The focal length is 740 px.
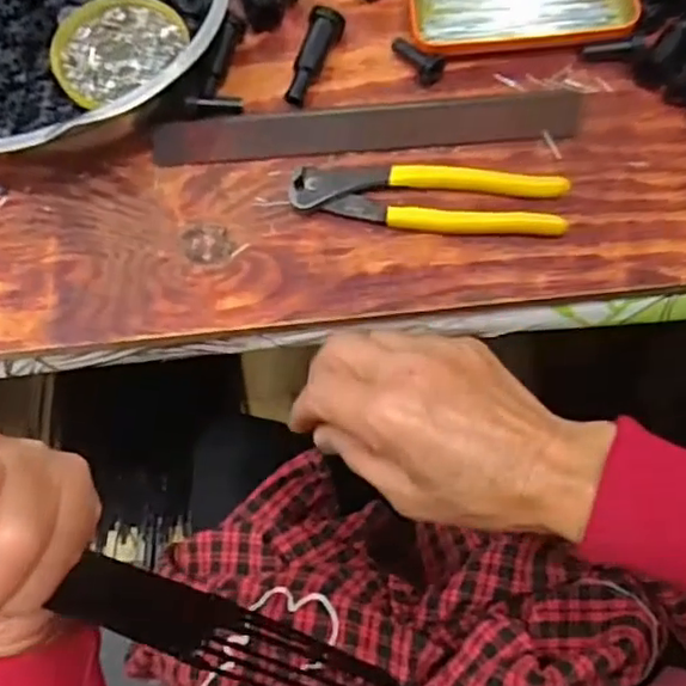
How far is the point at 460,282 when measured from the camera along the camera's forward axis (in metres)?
0.437

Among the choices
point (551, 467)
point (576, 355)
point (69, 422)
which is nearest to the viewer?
point (551, 467)

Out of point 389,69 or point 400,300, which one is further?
point 389,69

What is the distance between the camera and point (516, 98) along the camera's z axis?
0.469 m

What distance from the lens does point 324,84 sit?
491mm

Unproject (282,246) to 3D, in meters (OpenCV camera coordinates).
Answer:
(-0.037, -0.059, 0.452)

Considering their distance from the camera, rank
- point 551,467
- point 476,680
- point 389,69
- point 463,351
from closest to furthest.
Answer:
1. point 551,467
2. point 463,351
3. point 476,680
4. point 389,69

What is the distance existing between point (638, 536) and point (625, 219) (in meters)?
0.209

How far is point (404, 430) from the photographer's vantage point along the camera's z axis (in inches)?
12.56

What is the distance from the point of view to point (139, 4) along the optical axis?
0.482 metres

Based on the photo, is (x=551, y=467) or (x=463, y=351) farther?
(x=463, y=351)

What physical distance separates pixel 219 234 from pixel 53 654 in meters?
0.257

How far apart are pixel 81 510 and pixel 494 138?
34.4 centimetres

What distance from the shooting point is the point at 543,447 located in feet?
1.035

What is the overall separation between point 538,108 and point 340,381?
24.0 cm

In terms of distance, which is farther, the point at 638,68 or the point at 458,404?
the point at 638,68

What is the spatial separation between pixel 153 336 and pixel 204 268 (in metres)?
0.053

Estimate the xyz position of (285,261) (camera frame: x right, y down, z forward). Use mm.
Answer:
(-35, -50, 450)

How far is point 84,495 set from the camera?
261mm

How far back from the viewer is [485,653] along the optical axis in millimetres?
448

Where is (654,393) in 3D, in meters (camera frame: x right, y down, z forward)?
(0.522, 0.085, 1.235)

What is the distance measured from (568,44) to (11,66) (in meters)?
0.365

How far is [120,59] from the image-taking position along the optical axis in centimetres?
47.3
